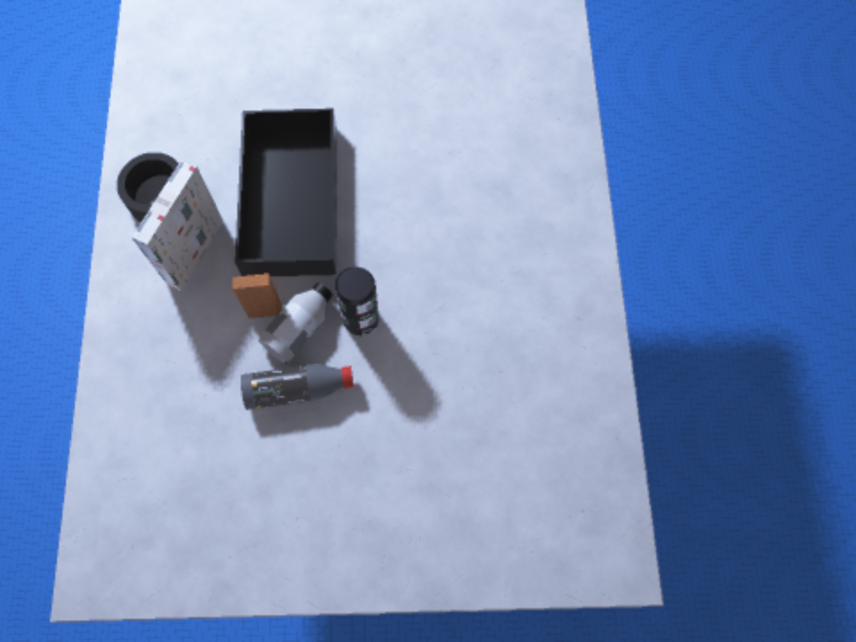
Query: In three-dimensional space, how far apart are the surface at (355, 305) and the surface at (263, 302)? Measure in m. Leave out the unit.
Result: 0.153
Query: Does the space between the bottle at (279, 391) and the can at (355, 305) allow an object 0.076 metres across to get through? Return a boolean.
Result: False
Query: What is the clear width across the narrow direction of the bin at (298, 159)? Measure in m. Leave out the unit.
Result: 0.131
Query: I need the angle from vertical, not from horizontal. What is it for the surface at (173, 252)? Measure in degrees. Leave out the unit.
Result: 0
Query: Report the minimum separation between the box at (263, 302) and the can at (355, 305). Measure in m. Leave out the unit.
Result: 0.088
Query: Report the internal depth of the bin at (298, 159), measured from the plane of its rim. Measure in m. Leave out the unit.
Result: 0.050
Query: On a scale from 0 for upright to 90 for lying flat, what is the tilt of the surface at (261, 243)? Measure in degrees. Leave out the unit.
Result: 90
